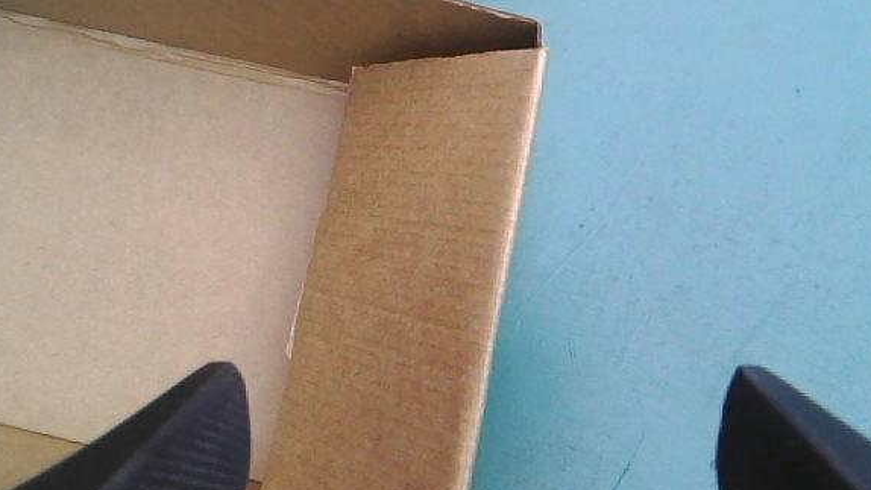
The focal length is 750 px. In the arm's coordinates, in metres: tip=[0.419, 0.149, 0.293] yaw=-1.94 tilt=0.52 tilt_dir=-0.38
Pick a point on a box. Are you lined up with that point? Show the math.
Box: pixel (258, 152)
Where the gripper would land: (473, 382)
Gap right in the image ≈ -0.098 m
Gap up in the image ≈ 0.094 m
Image right, in the arm's axes = (cos(yaw), sin(yaw)) = (cos(-1.94), sin(-1.94)) = (-0.361, -0.933)
Image up, in the arm's axes = (-sin(yaw), cos(yaw)) = (0.933, -0.361)
Move = gap right × image right + gap up × image up = -0.098 × (-0.361, -0.933) + 0.094 × (0.933, -0.361) = (0.123, 0.058) m
Target = tip + move = (0.419, 0.149) + (0.123, 0.058) = (0.542, 0.207) m
Distance to move = √(0.123² + 0.058²) = 0.136 m
Lined up (within 0.02 m)? 0.136 ≥ 0.02, so no
